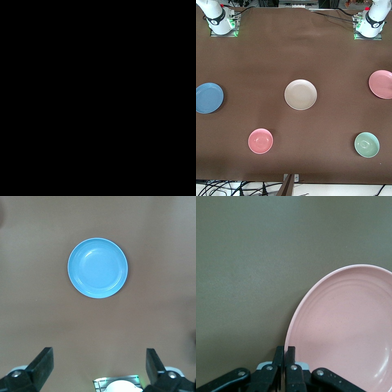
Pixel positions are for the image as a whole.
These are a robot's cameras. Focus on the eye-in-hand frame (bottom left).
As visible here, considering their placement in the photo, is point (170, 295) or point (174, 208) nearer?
point (174, 208)

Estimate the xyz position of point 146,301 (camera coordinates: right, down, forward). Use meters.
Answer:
(0.176, 0.026, 0.557)

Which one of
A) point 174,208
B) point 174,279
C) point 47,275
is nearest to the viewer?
point 174,208

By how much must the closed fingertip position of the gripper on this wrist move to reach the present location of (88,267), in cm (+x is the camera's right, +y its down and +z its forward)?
(-3.4, -15.1, 38.3)

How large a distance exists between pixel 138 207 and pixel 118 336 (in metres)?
0.456

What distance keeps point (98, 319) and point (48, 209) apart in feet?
1.333

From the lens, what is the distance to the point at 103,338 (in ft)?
2.035

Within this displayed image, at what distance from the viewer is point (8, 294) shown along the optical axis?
61.9 cm

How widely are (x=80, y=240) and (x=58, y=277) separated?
0.148m

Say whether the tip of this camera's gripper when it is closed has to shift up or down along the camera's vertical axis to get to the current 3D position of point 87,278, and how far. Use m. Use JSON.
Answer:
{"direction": "up", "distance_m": 0.112}

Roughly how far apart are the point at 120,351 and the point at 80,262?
379 millimetres

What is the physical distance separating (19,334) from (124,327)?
0.426 m

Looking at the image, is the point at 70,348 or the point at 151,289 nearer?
the point at 151,289

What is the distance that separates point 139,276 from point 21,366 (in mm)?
630

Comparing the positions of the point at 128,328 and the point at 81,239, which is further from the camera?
the point at 128,328

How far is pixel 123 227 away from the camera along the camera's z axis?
501 mm

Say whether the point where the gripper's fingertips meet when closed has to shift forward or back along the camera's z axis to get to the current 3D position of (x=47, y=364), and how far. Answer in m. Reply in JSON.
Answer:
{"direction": "back", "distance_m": 0.023}

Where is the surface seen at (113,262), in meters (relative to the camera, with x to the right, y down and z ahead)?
(0.051, -0.105, 0.531)

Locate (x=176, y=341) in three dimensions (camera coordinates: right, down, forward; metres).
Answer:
(0.305, 0.185, 0.586)

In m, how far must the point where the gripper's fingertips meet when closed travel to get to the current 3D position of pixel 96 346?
0.495

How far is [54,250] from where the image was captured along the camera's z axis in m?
0.550

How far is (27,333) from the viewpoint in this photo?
0.656 meters

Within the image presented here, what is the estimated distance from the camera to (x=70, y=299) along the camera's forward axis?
59.3cm

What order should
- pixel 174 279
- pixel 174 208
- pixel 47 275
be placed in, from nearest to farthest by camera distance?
pixel 174 208
pixel 174 279
pixel 47 275

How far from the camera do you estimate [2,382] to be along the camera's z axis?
108mm

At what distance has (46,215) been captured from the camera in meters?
0.523

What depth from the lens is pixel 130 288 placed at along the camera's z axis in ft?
1.813
